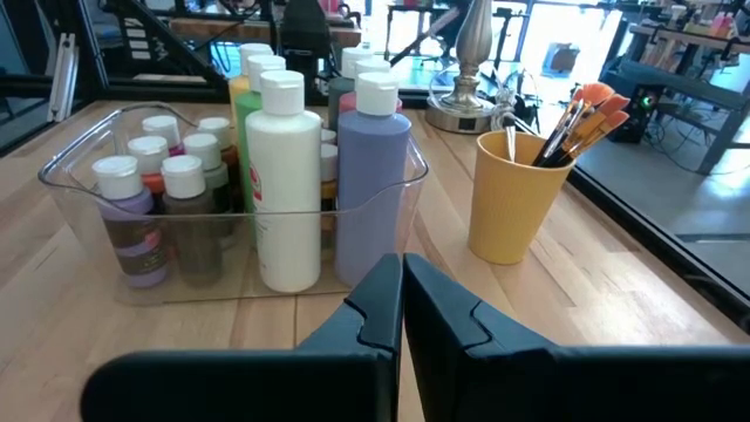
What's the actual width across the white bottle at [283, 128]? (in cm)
4.5cm
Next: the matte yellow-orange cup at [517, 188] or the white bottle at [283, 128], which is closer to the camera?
the white bottle
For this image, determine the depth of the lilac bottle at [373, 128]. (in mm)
243mm
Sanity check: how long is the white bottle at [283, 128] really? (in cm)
16.2cm
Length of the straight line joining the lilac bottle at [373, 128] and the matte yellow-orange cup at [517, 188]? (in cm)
13.4cm
